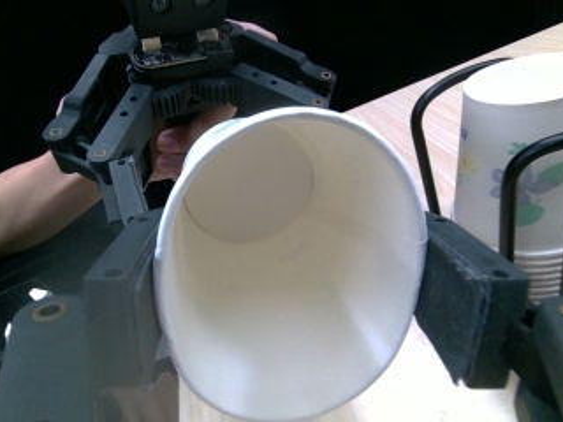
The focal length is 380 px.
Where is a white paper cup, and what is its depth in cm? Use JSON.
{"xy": [292, 234], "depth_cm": 15.6}
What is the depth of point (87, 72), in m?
0.17
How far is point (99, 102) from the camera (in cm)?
16.8
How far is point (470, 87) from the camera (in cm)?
18.6
